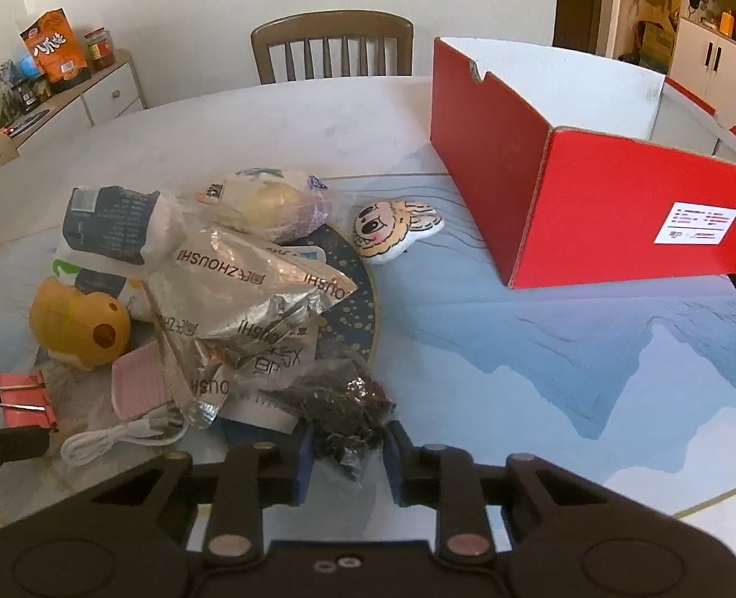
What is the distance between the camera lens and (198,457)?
17.6 cm

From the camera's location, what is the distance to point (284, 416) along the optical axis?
177 millimetres

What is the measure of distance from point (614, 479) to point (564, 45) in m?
3.151

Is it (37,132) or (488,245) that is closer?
(488,245)

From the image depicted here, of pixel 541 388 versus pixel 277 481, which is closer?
pixel 277 481

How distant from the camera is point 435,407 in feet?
0.633

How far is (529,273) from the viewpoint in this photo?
23.2cm

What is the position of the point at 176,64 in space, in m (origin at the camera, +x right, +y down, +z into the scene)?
(-0.585, -0.751, 1.012)

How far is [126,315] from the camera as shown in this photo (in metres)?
0.210

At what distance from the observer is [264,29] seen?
3.065 ft

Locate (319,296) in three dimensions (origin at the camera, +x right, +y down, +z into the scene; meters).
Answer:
(-0.023, -0.001, 0.195)

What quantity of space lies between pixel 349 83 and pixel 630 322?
1.540 ft

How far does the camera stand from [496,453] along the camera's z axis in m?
0.175

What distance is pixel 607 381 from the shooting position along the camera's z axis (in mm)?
197

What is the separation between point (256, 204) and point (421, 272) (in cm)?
11.1

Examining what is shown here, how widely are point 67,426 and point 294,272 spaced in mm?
169

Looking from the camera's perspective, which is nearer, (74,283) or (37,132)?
(74,283)

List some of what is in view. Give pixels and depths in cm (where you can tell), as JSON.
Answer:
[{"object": "dark bag", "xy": [343, 404], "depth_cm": 13.5}, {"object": "cable", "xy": [108, 442]}]
